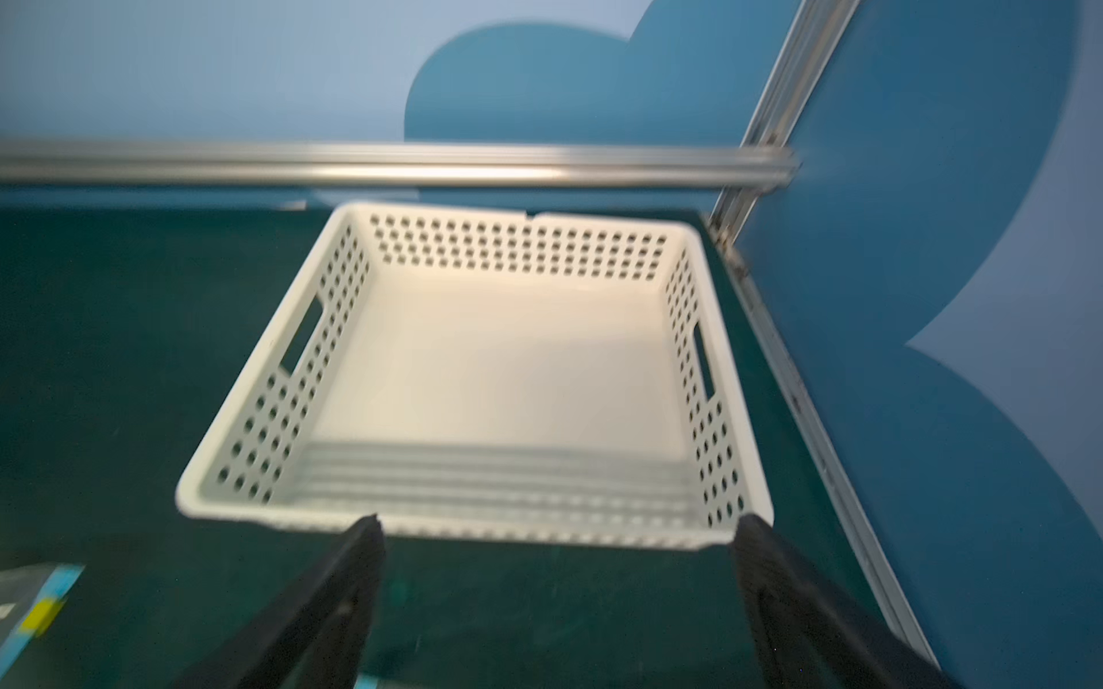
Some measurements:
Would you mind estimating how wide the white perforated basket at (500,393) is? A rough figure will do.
35 cm
